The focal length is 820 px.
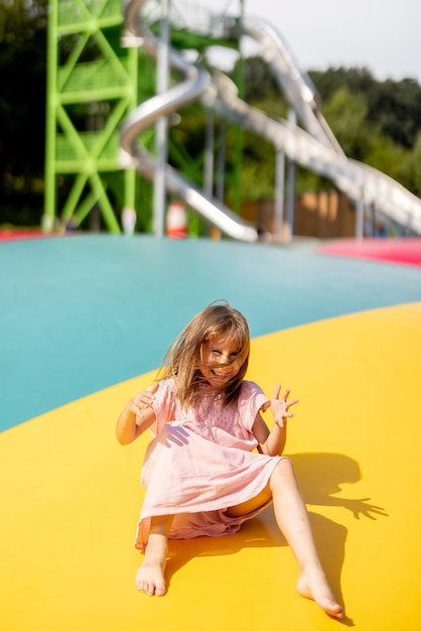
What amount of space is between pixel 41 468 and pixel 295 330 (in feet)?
3.97

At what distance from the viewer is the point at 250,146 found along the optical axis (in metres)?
25.4

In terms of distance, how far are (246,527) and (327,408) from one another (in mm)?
590

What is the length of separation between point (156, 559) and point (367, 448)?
2.36ft

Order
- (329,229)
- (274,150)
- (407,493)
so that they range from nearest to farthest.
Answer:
(407,493) < (329,229) < (274,150)

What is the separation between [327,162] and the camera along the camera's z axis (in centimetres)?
1430

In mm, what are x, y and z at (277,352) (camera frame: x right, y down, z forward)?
(220, 120, 2688)

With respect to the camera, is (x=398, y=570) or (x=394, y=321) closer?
(x=398, y=570)

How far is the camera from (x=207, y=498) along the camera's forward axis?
170cm

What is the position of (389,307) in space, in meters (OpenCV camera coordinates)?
(0.74, -0.03, 3.37)

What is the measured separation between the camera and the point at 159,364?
279 cm

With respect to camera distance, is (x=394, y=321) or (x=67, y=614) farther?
(x=394, y=321)

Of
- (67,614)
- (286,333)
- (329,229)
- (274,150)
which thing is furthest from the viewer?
(274,150)

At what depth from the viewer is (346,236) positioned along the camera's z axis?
64.5 feet

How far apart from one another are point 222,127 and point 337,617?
54.9 feet

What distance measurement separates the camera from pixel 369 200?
14133 mm

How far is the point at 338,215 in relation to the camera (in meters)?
19.8

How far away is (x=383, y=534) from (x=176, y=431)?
49 centimetres

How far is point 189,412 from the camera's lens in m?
1.84

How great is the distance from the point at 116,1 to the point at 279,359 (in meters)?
13.7

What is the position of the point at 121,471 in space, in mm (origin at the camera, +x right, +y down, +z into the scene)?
(-221, 385, 2029)

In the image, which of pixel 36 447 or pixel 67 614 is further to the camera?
pixel 36 447

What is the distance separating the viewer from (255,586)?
5.14ft
